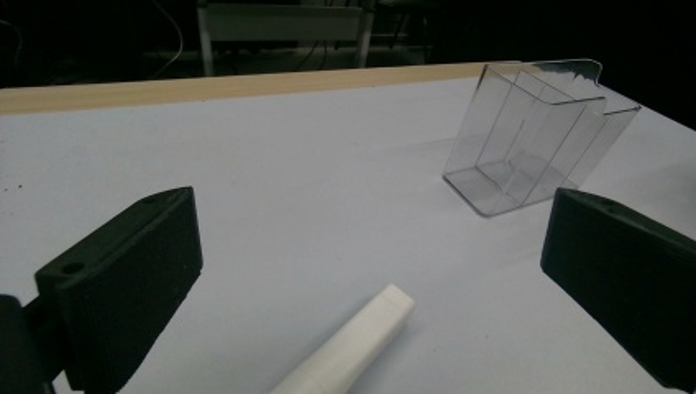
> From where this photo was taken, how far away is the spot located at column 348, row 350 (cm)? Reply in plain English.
I'd say 16.7 centimetres.
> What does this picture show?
Two dark gripper fingers are open above a white tabletop with a light wooden edge, with a long white object between them and a clear divided container behind on the right.
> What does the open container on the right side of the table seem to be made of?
Clear plastic
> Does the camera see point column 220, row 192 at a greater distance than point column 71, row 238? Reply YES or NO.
YES
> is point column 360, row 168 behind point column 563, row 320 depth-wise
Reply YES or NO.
YES
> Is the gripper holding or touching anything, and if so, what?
Nothing, it appears empty
